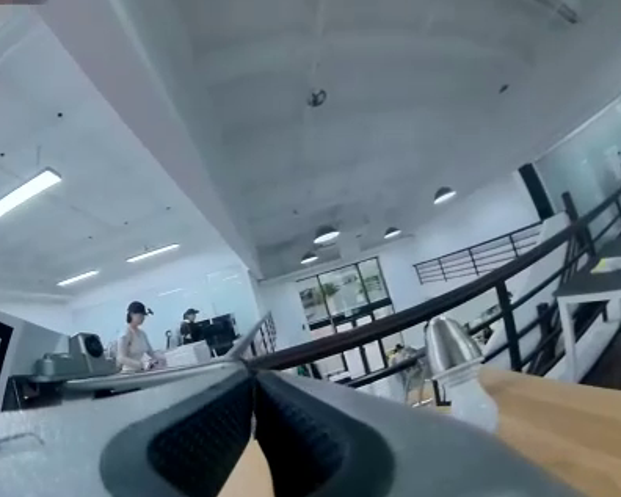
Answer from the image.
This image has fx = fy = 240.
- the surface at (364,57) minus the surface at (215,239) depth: -10 feet
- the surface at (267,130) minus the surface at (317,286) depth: -15 feet
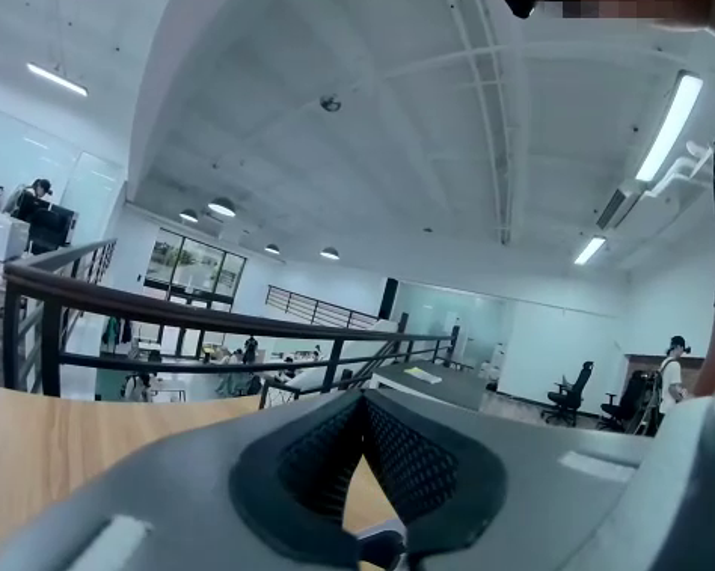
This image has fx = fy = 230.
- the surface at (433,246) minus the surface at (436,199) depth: 5 feet
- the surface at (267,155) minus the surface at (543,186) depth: 4 feet
